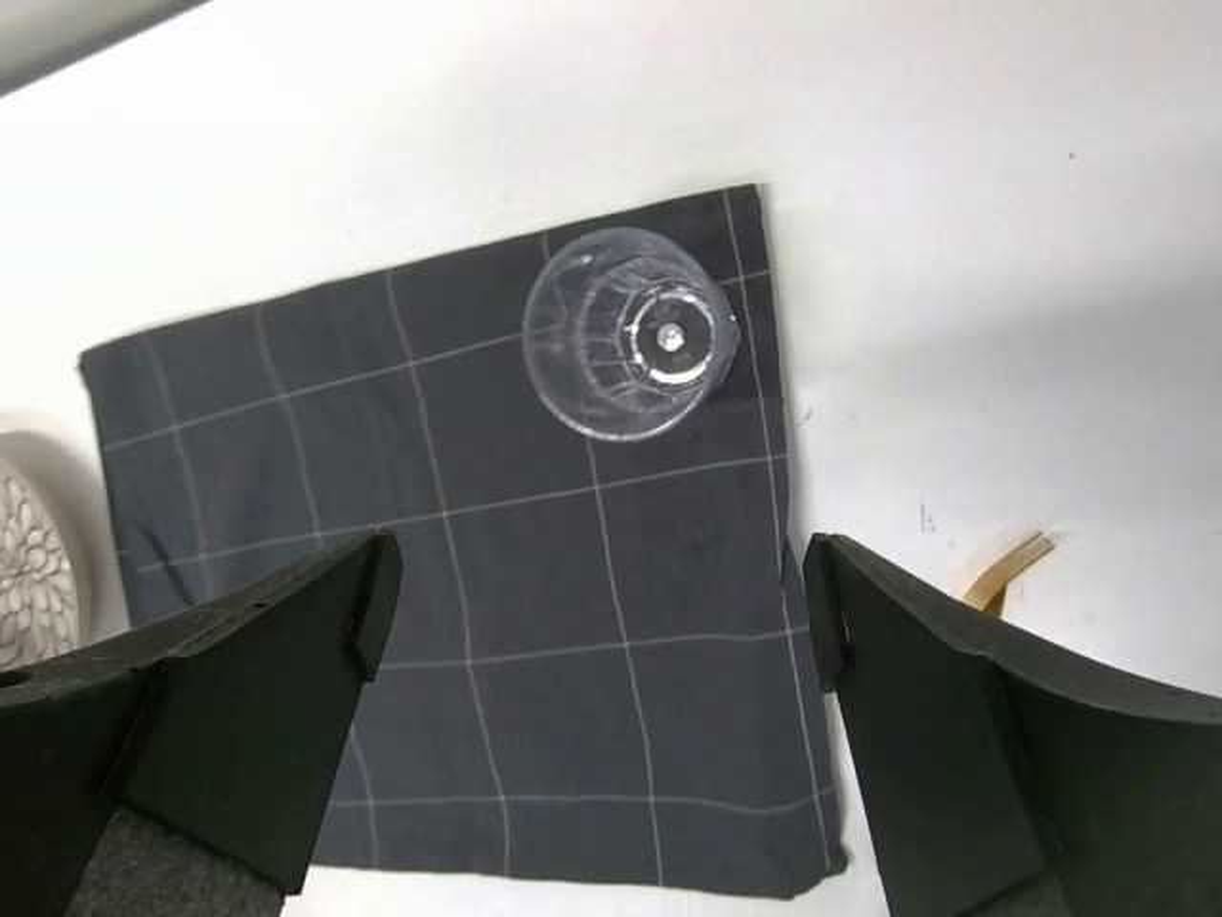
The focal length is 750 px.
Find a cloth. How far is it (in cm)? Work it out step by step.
Position in the image: (592, 707)
Edge pixels: (416, 263), (539, 878)
Apparent size = √((539 - 416)² + (878 - 263)²) = 627 px
Physical size ≈ 36.8 cm
Depth = focal length · physical size / apparent size = 750 · 36.8 / 627 = 44.0 cm
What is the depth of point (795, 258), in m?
0.356
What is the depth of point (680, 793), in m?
0.406
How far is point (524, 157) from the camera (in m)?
0.392
